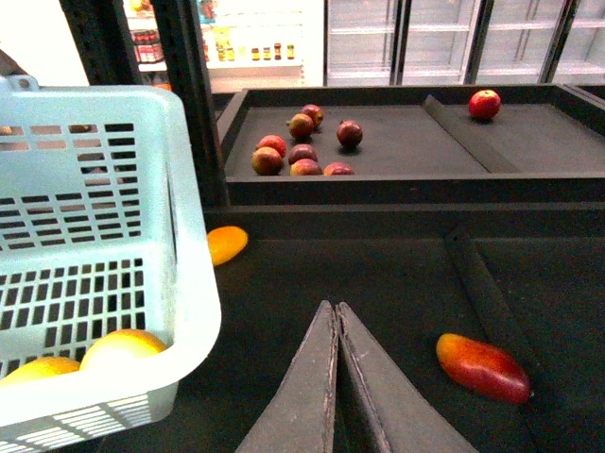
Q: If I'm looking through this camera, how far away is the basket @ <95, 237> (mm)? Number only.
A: 422
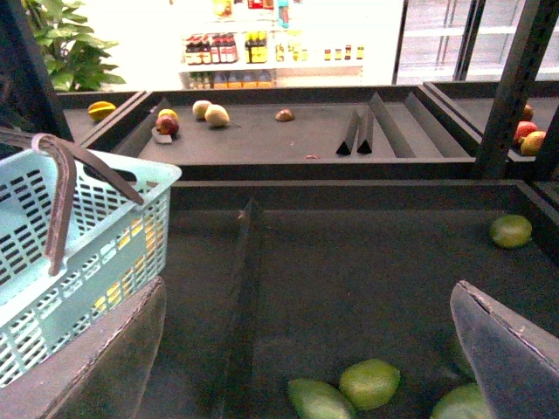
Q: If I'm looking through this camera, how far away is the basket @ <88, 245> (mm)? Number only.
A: 372
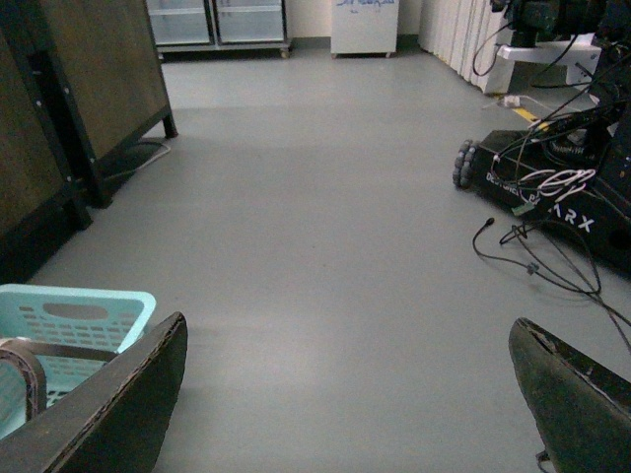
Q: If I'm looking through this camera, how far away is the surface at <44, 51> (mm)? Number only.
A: 958
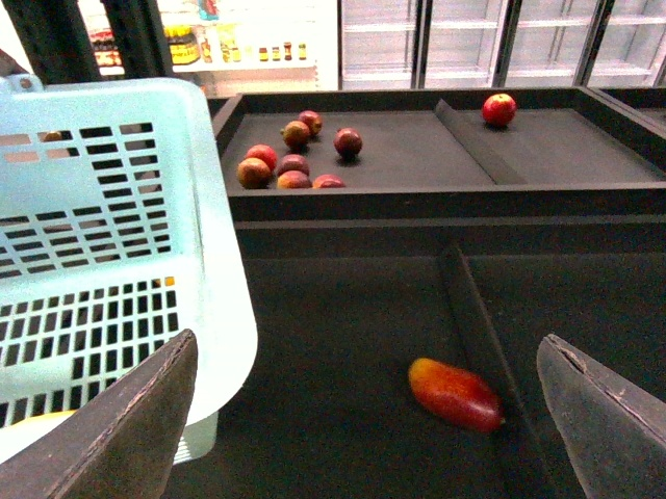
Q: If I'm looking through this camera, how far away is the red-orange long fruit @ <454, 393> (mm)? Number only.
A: 485
